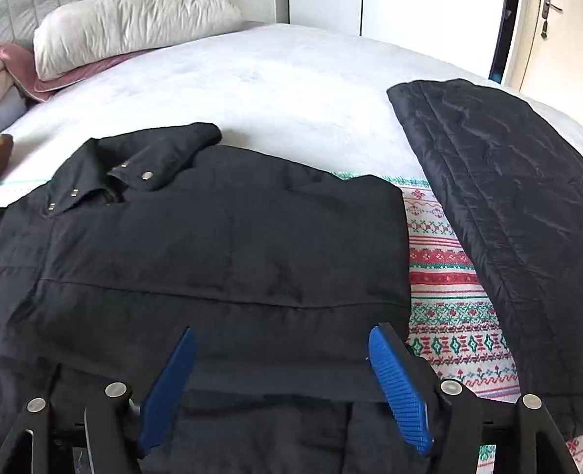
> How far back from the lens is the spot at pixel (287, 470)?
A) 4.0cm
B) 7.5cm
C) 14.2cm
C)
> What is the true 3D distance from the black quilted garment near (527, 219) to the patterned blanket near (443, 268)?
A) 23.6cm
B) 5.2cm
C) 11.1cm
C)
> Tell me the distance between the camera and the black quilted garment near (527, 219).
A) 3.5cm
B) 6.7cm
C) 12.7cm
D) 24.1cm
D)
